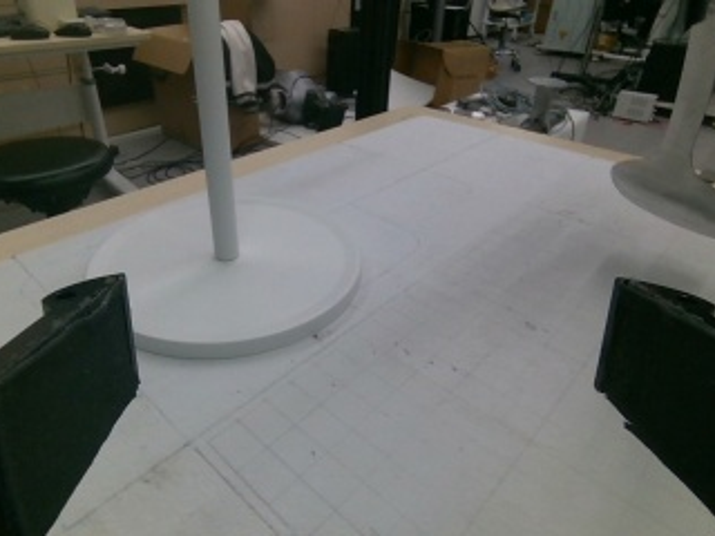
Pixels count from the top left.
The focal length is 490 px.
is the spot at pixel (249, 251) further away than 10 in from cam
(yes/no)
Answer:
yes
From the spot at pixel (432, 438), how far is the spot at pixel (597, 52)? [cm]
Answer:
504.4 cm
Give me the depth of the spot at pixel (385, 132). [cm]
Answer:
68.2 cm
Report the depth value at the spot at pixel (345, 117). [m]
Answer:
2.601 m
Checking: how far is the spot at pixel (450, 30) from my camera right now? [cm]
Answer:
360.3 cm
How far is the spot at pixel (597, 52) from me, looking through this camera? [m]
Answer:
4.413 m
